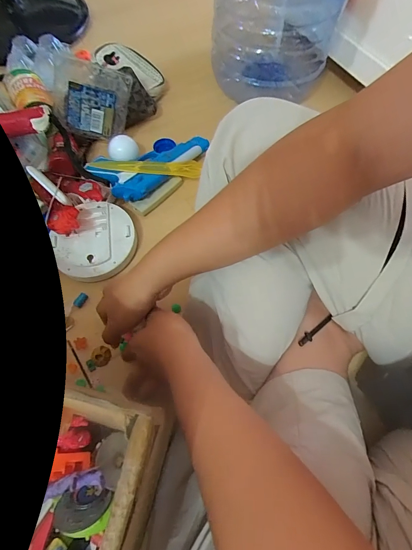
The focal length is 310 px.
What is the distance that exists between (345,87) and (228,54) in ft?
0.907

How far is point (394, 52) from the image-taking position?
2.068 ft

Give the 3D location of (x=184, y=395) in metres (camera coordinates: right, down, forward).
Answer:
(-0.017, 0.095, 0.242)

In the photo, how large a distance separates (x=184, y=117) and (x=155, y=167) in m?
0.213

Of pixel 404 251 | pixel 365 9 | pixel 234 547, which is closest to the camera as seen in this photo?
pixel 234 547

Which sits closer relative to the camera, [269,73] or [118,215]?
[118,215]

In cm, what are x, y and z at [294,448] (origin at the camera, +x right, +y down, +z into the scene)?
(7.3, 14.2, 25.3)

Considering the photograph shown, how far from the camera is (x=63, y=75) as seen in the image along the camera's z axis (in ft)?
1.634

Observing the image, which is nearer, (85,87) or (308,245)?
(308,245)

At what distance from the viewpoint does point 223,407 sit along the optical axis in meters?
0.230

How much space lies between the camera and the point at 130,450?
143mm

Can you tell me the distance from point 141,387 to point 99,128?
44.4 centimetres

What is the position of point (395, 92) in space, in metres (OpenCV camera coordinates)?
(0.138, -0.133, 0.224)

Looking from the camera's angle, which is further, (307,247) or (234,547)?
(307,247)

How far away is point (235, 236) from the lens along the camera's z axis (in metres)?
0.287

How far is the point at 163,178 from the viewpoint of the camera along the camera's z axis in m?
0.535

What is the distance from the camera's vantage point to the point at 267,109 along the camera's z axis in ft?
1.120

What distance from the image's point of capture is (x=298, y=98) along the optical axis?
67.8cm

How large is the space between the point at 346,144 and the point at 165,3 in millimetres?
916

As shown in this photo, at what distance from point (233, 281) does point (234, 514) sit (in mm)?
201

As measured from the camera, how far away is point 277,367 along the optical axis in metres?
0.344

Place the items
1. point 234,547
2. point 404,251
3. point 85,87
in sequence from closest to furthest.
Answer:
1. point 234,547
2. point 404,251
3. point 85,87

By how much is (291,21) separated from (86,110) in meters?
0.366
